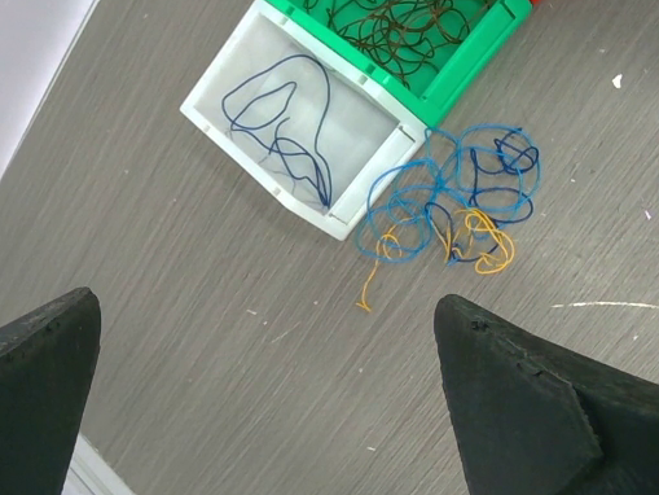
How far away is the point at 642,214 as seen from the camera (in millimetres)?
452

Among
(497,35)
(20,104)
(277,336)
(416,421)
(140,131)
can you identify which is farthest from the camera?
(20,104)

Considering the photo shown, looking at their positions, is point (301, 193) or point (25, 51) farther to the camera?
point (25, 51)

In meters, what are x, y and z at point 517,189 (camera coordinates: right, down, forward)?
(0.154, -0.048, 0.479)

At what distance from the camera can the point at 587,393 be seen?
0.083m

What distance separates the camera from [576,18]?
1.530ft

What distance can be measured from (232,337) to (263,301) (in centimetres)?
5.0

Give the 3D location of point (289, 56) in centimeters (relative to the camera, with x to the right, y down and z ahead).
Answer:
(-3.8, -17.8, 51.5)

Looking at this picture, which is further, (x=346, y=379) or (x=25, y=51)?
(x=25, y=51)

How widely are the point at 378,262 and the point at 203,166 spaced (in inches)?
8.15

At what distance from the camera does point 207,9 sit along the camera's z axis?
22.47 inches

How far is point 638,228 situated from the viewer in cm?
45.3

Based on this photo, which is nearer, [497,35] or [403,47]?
[497,35]

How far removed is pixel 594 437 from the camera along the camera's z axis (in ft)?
0.260

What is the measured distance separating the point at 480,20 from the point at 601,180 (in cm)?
15.8

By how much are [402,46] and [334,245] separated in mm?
189

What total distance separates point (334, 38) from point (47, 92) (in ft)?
1.290

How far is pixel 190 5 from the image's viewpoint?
57.6 cm

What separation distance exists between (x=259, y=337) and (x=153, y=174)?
0.210 m

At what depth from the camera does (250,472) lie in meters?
0.548

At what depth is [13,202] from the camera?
650 mm

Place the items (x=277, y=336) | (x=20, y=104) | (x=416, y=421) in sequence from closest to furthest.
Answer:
1. (x=416, y=421)
2. (x=277, y=336)
3. (x=20, y=104)

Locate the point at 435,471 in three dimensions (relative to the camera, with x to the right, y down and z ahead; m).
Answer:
(0.089, 0.191, 0.496)
